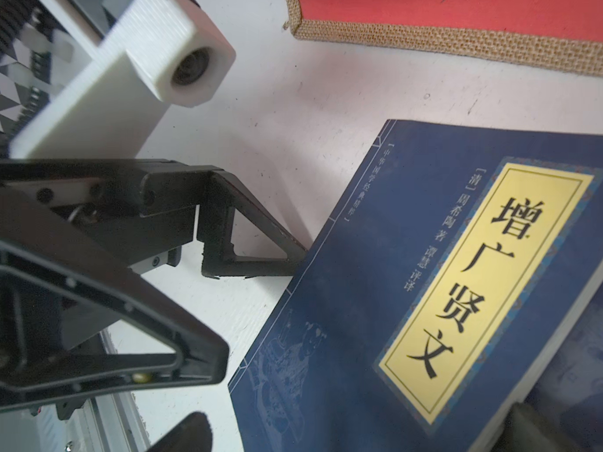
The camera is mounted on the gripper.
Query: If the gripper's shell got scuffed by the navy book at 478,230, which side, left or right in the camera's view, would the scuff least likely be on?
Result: left
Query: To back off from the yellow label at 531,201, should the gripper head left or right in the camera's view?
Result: left
